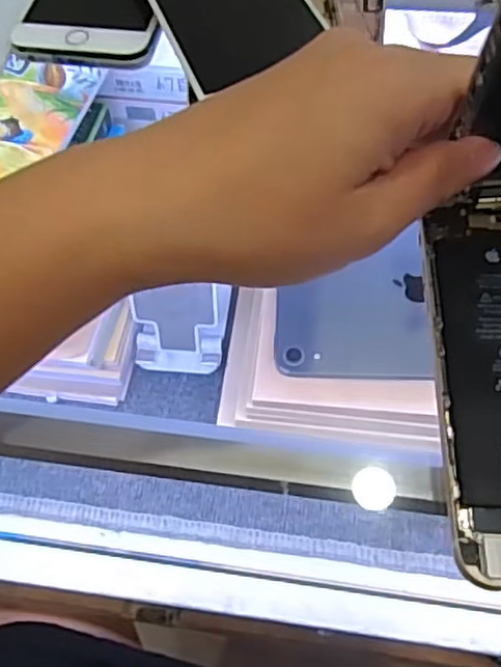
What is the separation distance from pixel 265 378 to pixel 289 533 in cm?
11.2

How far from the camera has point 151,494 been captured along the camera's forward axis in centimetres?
48.8

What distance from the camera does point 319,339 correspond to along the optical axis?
1.464 feet

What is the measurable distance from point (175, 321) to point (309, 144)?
0.359m

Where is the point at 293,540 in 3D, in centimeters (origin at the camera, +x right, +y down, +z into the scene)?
(2.9, 14.0, 46.9)

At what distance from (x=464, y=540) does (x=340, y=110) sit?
0.122 m

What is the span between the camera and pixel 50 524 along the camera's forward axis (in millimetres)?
483

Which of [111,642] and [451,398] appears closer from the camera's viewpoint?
[451,398]

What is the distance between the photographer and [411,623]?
17.41 inches

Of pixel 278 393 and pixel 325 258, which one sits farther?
pixel 278 393

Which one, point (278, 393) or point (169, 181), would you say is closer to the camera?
point (169, 181)

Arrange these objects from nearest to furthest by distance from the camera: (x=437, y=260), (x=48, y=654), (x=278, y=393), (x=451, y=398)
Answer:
(x=451, y=398), (x=437, y=260), (x=278, y=393), (x=48, y=654)

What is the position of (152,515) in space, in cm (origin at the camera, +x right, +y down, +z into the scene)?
(-6.8, 12.6, 48.2)

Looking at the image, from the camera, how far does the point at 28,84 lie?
0.492m

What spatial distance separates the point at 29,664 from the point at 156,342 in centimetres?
26.3

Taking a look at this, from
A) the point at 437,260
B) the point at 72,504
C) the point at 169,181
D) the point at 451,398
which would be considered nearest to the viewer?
the point at 169,181

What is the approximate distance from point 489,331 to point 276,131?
0.106 m

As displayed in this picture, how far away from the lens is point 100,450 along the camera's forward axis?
0.227m

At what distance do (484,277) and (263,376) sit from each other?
0.225 m

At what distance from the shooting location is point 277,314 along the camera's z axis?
45.9 cm

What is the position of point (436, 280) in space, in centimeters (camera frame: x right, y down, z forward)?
(6.5, -1.9, 23.6)

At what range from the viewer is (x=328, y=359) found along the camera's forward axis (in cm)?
44.1

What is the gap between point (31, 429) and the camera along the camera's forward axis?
0.227m
